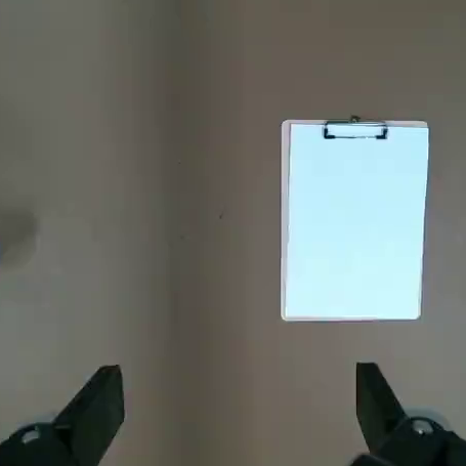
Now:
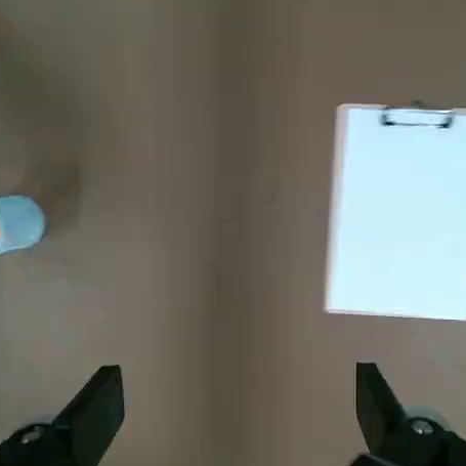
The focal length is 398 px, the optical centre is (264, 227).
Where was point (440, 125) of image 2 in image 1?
[376, 136]
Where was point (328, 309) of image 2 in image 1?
[285, 317]
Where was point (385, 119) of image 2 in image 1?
[326, 132]
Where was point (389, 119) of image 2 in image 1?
[330, 132]
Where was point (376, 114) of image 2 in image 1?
[318, 128]
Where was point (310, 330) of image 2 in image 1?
[268, 339]
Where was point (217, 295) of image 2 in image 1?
[175, 311]
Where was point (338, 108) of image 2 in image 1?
[282, 124]
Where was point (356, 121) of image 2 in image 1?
[300, 135]
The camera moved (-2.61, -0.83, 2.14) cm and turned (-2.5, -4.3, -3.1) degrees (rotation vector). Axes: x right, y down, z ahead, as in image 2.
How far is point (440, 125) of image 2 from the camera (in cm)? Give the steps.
In image 1: (376, 136)
Lens distortion: small
Corrected for the turn = (376, 136) rotated by (2.5, 4.3, 3.1) degrees = (416, 122)
Parallax in x = 416 − 440 = -24 px
Pixels from centre = 416 − 264 = 152 px
Depth = (focal length × move right − pixels from centre × move ahead) ÷ parallax = (398 × (-2.61) − 152 × 2.14) ÷ (-24) = (-1038.78 − 325.28) ÷ (-24) = -1364.06 ÷ (-24) = 56.8 cm
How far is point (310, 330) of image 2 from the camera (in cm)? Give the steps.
In image 1: (268, 339)
Lens distortion: small
Corrected for the turn = (268, 339) rotated by (2.5, 4.3, 3.1) degrees = (292, 322)
Parallax in x = 292 − 310 = -18 px
Pixels from centre = 292 − 264 = 28 px
Depth = (focal length × move right − pixels from centre × move ahead) ÷ parallax = (398 × (-2.61) − 28 × 2.14) ÷ (-18) = (-1038.78 − 59.92) ÷ (-18) = -1098.7 ÷ (-18) = 61.0 cm
